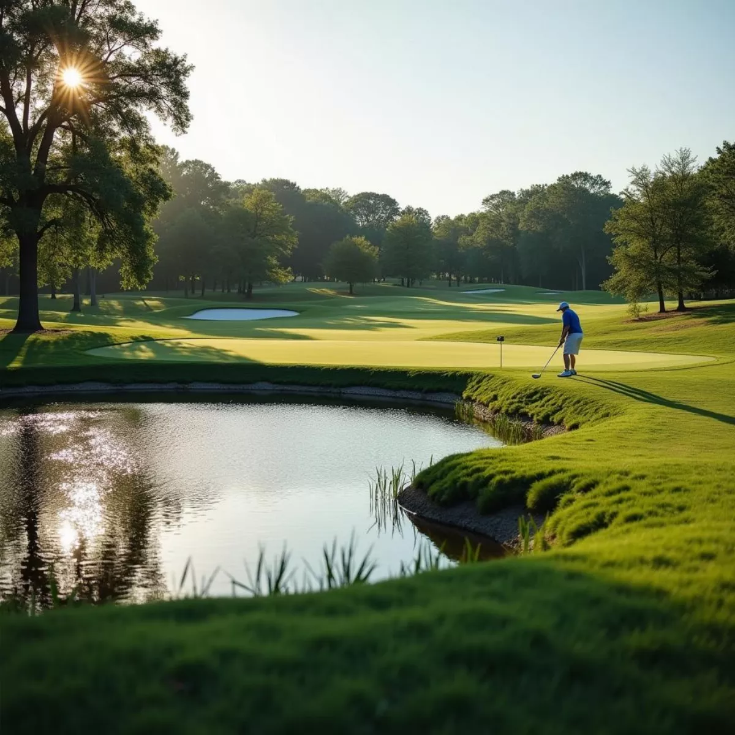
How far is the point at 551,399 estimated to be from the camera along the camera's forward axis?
2217 centimetres

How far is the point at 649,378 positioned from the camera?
81.1 ft

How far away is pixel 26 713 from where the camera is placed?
4.42 meters

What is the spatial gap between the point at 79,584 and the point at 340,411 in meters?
15.0

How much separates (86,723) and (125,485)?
11580 millimetres

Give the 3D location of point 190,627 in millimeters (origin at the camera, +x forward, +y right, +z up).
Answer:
(5613, -1230, -1810)

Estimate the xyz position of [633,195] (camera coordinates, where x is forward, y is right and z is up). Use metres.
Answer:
(48.34, 15.96, 10.30)

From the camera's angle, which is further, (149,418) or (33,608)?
(149,418)

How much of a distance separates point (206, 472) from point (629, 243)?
3822cm

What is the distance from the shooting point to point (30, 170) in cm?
3494

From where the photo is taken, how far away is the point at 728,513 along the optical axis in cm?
926

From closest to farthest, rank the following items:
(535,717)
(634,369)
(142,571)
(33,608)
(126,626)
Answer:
1. (535,717)
2. (126,626)
3. (33,608)
4. (142,571)
5. (634,369)

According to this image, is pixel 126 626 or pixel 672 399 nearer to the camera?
pixel 126 626

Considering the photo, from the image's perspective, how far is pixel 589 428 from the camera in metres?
18.0

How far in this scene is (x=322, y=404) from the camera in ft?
86.8

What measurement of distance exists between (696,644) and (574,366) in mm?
20437

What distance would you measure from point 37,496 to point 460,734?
12.1 m

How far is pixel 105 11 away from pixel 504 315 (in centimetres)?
3897

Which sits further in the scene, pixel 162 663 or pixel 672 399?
pixel 672 399

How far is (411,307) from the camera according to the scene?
3056 inches

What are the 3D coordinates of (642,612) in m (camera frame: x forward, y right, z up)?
(5.85, 2.00, -1.78)

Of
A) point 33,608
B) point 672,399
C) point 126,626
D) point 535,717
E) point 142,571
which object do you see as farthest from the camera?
point 672,399

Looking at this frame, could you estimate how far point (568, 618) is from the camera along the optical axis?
5.73 metres
